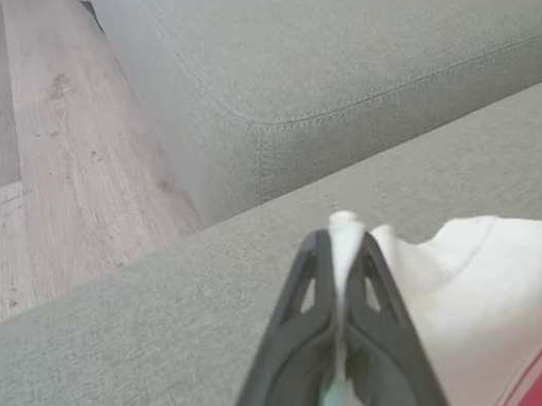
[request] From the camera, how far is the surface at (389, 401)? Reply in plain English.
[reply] Approximately 0.068 metres.
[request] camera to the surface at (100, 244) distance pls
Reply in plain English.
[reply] 0.886 metres, roughly.
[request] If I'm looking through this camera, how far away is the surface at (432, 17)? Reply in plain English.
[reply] 0.540 metres or so.
